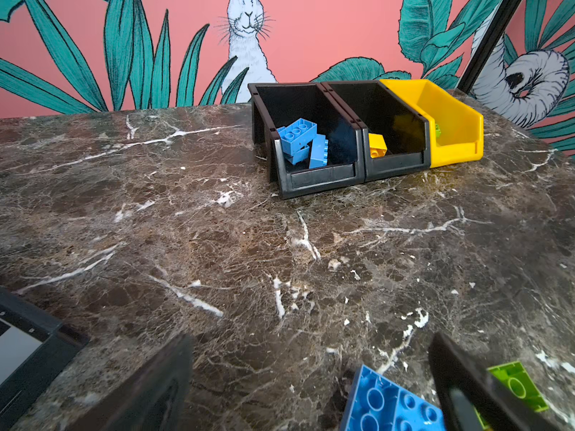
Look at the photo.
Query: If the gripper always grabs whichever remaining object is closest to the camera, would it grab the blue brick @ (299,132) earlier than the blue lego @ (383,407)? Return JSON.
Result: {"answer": "no"}
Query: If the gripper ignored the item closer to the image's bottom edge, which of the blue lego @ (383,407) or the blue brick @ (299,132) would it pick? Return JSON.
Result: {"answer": "the blue brick"}
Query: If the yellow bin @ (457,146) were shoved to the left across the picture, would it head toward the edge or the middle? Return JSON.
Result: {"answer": "the middle"}
